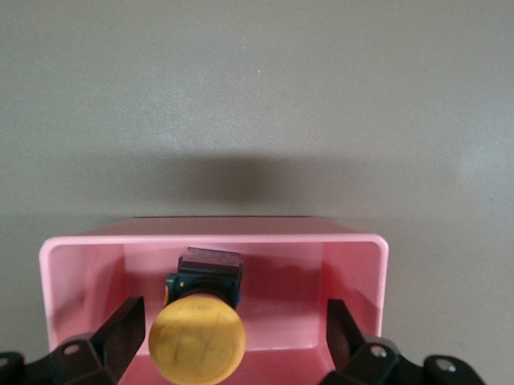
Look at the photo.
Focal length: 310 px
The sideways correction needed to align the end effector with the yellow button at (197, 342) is 1.4 centimeters to the left.
